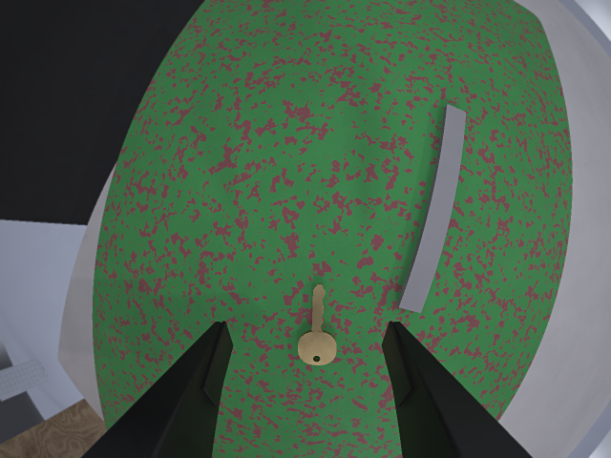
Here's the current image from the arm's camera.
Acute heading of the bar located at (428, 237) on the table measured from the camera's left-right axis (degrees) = 72°
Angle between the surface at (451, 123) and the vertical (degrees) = 90°
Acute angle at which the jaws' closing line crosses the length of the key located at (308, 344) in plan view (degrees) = 89°
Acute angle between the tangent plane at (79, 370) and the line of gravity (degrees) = 90°
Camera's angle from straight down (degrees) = 7°
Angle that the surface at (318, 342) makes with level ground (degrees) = 0°
